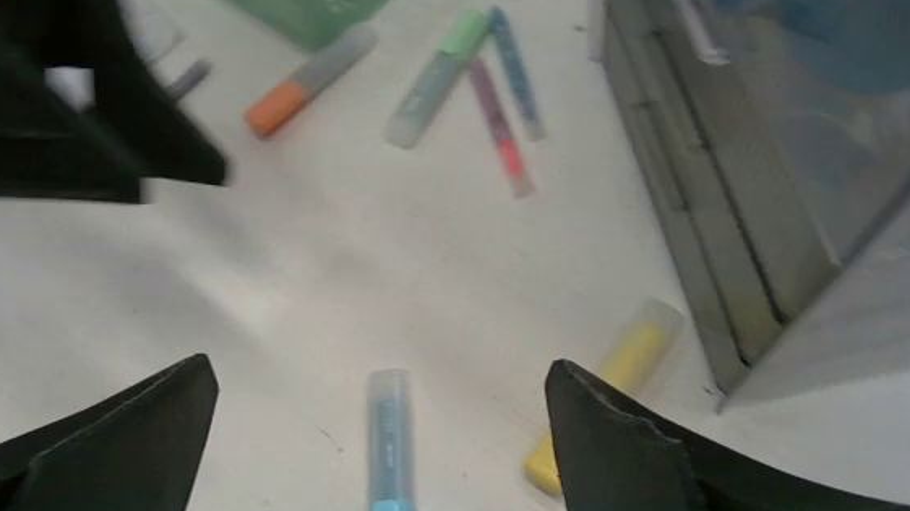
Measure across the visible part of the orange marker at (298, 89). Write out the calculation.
True size ≈ 12.2 cm
Edges: (252, 128), (372, 29)
Size in the image = √((372 − 252)² + (128 − 29)²) = 156 px
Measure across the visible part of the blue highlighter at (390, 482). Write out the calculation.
True size ≈ 2.4 cm
Edges: (368, 484), (412, 482)
Size in the image = √((412 − 368)² + (484 − 482)²) = 44 px
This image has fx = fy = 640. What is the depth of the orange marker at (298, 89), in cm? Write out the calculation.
Depth = focal length × true size / size in the image = 640 × 12.2 / 156 = 50.1 cm
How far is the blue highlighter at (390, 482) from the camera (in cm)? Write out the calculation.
Depth = focal length × true size / size in the image = 640 × 2.4 / 44 = 34.9 cm
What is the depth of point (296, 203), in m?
0.442
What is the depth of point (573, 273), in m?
0.373
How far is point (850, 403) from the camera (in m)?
0.311
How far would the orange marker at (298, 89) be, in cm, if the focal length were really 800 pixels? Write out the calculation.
Depth = focal length × true size / size in the image = 800 × 12.2 / 156 = 62.6 cm
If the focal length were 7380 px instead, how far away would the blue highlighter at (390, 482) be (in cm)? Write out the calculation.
Depth = focal length × true size / size in the image = 7380 × 2.4 / 44 = 402.5 cm
